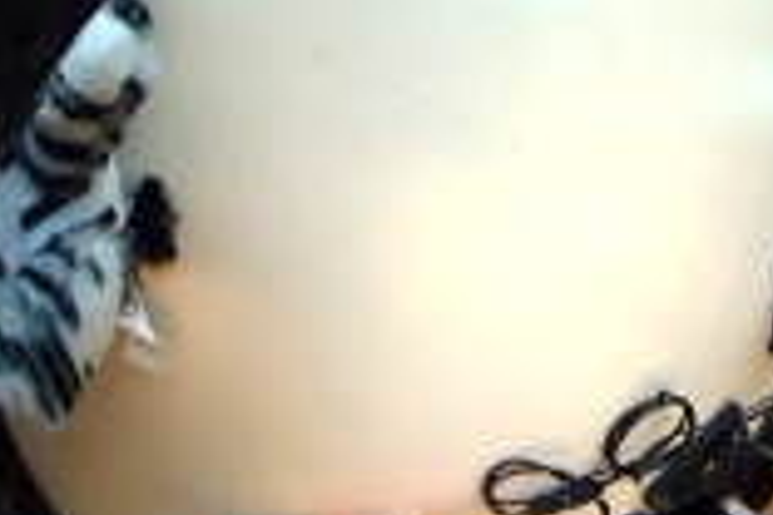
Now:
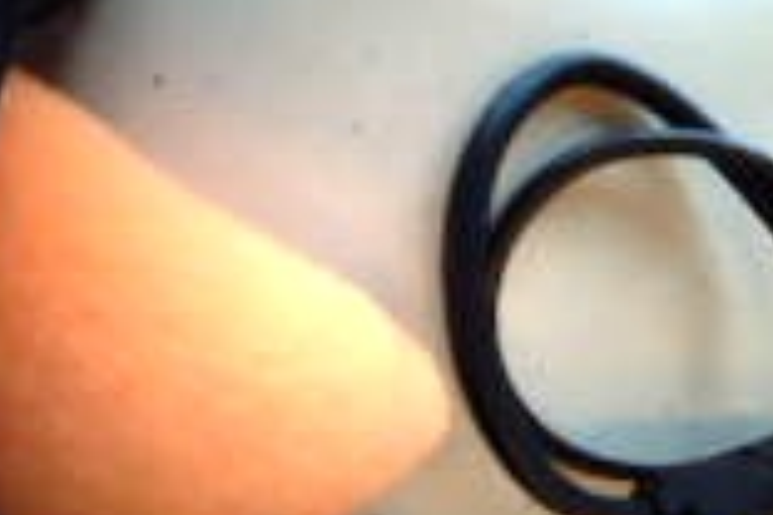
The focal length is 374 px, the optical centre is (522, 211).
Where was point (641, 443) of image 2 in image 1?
[529, 490]
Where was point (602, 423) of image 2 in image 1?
[517, 490]
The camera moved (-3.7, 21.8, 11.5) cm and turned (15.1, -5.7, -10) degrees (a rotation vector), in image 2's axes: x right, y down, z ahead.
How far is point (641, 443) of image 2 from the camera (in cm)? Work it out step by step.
In image 1: (529, 490)
Lens distortion: too large to triangulate
Depth ≈ 6.0 cm
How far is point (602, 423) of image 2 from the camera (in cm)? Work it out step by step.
In image 1: (517, 490)
Lens distortion: too large to triangulate
Depth ≈ 5.7 cm
